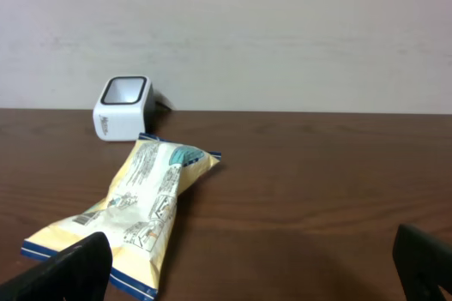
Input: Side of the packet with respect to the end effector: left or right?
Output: left
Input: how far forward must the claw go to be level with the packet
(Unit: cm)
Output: 15.9 centimeters
